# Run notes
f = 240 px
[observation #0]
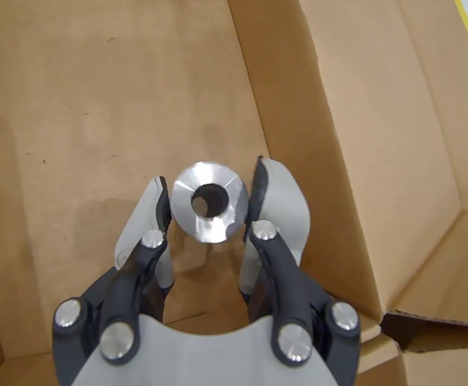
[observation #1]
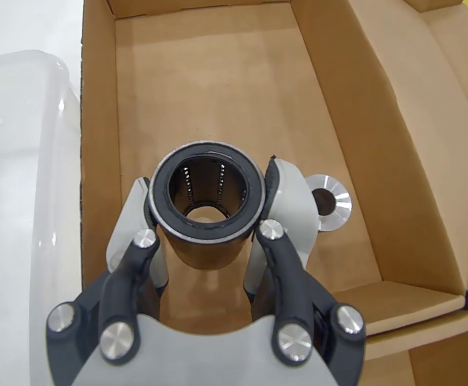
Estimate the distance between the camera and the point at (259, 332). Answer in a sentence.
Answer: The camera is 0.063m from the point at (259, 332).
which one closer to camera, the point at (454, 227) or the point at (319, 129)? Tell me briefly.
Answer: The point at (454, 227).
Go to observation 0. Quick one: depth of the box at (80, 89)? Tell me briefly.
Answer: 0.150m, roughly.
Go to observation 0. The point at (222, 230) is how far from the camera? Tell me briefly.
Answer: Somewhere near 0.111m.
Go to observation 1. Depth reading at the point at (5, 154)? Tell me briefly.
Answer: About 0.196m.
